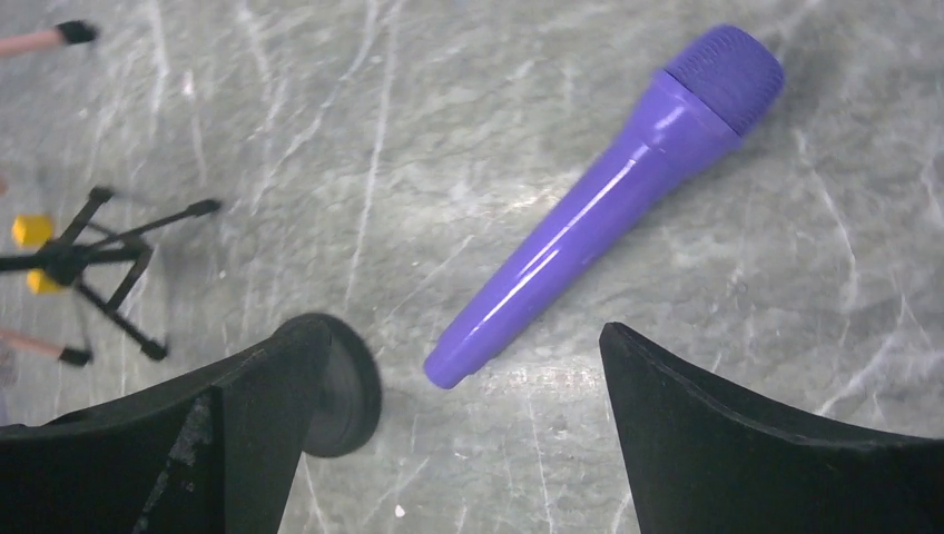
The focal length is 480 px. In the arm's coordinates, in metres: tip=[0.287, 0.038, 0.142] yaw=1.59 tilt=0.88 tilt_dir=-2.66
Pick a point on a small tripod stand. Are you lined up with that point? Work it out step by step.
Small tripod stand: at (64, 258)
Spot straight below the gripper: (574, 281)
Offset right in the picture ~ -0.390 m
Offset up in the picture ~ 0.000 m
Picture right, in the arm's axes = (cos(yaw), sin(yaw)) = (cos(1.59), sin(1.59)) = (-0.019, 1.000)
Picture up, in the arm's axes = (-sin(yaw), cos(yaw)) = (-1.000, -0.019)
Move = offset right * picture right + offset up * picture up = -0.390 * (-0.019, 1.000) + 0.000 * (-1.000, -0.019) = (0.007, -0.390) m
New position = tip + move = (0.287, 0.038) + (0.007, -0.390) = (0.294, -0.352) m
Distance to move = sqrt(0.007**2 + (-0.390)**2) = 0.390 m
Lined up (within 0.02 m)? 0.390 >= 0.02, so no
